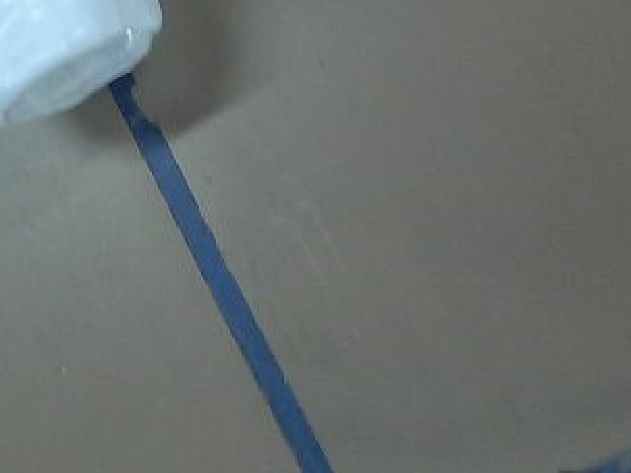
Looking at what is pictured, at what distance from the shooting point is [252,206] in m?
0.335

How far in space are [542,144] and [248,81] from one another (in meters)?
0.099

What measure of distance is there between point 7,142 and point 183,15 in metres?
0.082

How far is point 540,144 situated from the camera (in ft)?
1.050

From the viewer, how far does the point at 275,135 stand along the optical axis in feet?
1.086

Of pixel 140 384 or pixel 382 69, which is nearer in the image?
pixel 382 69

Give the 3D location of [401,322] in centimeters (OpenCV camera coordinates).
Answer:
(2.8, 2.9, 33.3)

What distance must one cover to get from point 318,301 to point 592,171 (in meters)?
0.099

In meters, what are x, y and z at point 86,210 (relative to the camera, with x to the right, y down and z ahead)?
(-0.083, -0.009, 0.343)

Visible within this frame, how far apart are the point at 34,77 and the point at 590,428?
0.209m

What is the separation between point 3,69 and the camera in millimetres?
271

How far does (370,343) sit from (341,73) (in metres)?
0.092

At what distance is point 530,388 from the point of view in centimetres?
33.0

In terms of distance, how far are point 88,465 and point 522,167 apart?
18.8cm

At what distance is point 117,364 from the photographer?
348mm

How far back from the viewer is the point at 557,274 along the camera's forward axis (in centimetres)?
32.4

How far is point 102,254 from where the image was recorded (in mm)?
344

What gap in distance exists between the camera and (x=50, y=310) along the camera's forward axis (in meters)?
0.349

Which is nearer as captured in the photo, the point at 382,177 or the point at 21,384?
the point at 382,177

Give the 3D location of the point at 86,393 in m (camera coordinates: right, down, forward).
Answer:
(-0.084, 0.058, 0.351)
